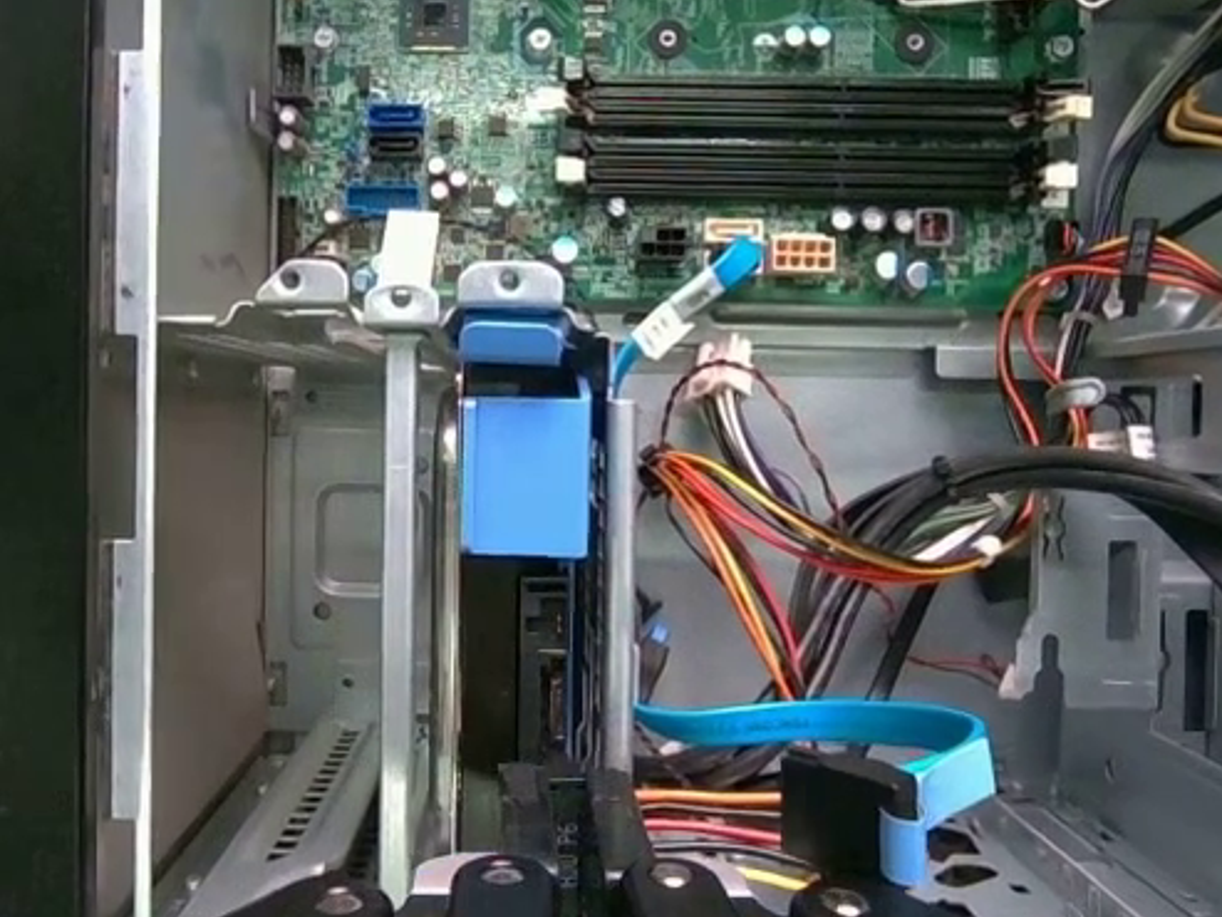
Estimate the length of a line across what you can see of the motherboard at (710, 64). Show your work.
Actual span ≈ 24.2 cm
Opposite edges: (278, 64), (1079, 64)
Span in the image = 1079 - 278 = 801 px
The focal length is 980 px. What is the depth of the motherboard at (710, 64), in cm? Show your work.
Distance = focal length * actual span / span in the image = 980 * 24.2 / 801 = 29.6 cm
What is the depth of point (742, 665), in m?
0.31
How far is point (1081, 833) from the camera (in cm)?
27.2
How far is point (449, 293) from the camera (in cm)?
29.8
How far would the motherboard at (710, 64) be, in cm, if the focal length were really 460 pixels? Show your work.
Distance = focal length * actual span / span in the image = 460 * 24.2 / 801 = 13.9 cm
